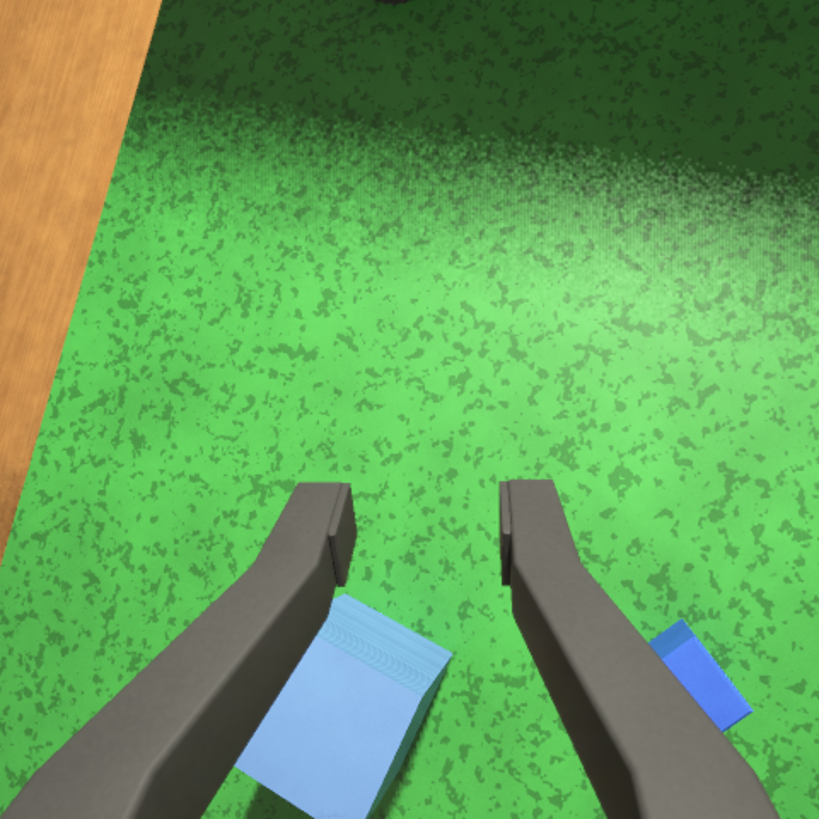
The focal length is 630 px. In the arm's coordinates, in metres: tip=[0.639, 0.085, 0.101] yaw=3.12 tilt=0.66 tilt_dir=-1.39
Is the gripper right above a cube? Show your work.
Cube: at (700, 674)
Going straight down, the gripper lands at: (520, 489)
Error right in the picture ≈ 0.073 m
Error up in the picture ≈ -0.073 m
Picture right, in the arm's axes = (cos(yaw), sin(yaw)) = (cos(3.12), sin(3.12)) = (-1.000, 0.022)
Picture up, in the arm's axes = (-sin(yaw), cos(yaw)) = (-0.022, -1.000)
Move = error right * picture right + error up * picture up = 0.073 * (-1.000, 0.022) + (-0.073) * (-0.022, -1.000) = (-0.071, 0.075) m
Goal = tip + move = (0.639, 0.085) + (-0.071, 0.075) = (0.568, 0.160) m
Length of the move = sqrt((-0.071)^2 + 0.075^2) = 0.103 m
Lined up (within 0.02 m)? 0.103 >= 0.02, so no
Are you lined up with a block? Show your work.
Block: at (347, 714)
Going straight down, the gripper lands at: (520, 489)
Error right in the picture ≈ -0.064 m
Error up in the picture ≈ -0.085 m
Picture right, in the arm's axes = (cos(yaw), sin(yaw)) = (cos(3.12), sin(3.12)) = (-1.000, 0.022)
Picture up, in the arm's axes = (-sin(yaw), cos(yaw)) = (-0.022, -1.000)
Move = error right * picture right + error up * picture up = -0.064 * (-1.000, 0.022) + (-0.085) * (-0.022, -1.000) = (0.066, 0.084) m
Goal = tip + move = (0.639, 0.085) + (0.066, 0.084) = (0.705, 0.169) m
Length of the move = sqrt(0.066^2 + 0.084^2) = 0.107 m
Lined up (within 0.02 m)? 0.107 >= 0.02, so no
